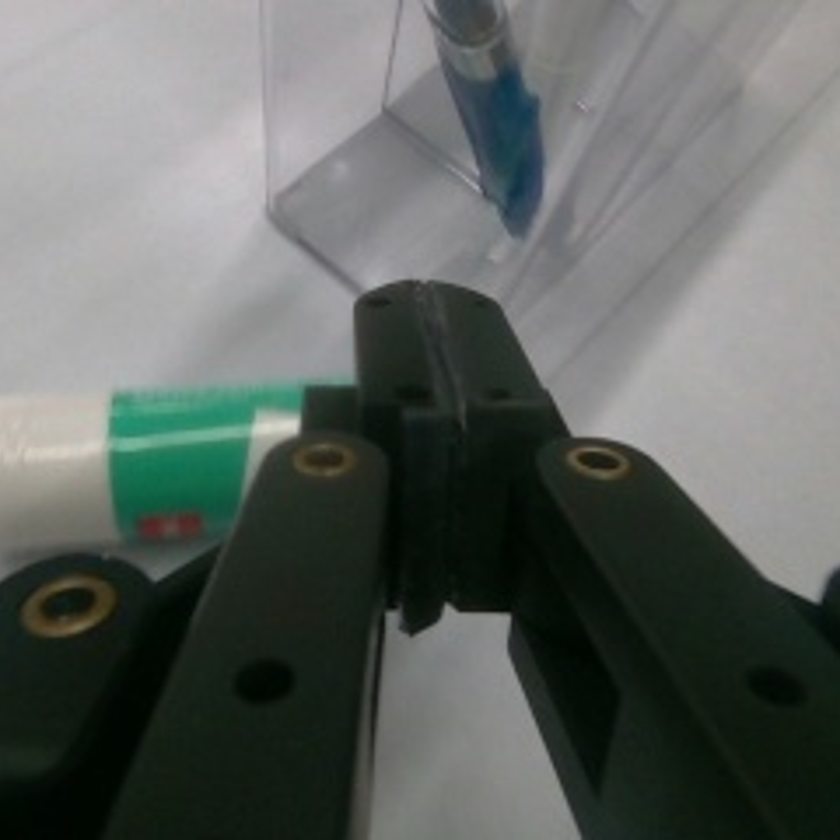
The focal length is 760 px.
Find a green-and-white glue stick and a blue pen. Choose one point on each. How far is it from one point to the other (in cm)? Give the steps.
Green-and-white glue stick: pixel (124, 467), depth ≈ 11.8 cm
Blue pen: pixel (491, 117), depth ≈ 12.9 cm
Gap in the image plane ≈ 8.4 cm
Depth gap = 12.9 - 11.8 = 1.1 cm
Total distance = √(gap in the image plane² + depth gap²) = √(8.4² + 1.1²) = 8.5 cm
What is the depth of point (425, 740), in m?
0.13
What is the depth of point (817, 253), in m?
0.18
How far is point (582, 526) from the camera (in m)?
0.07
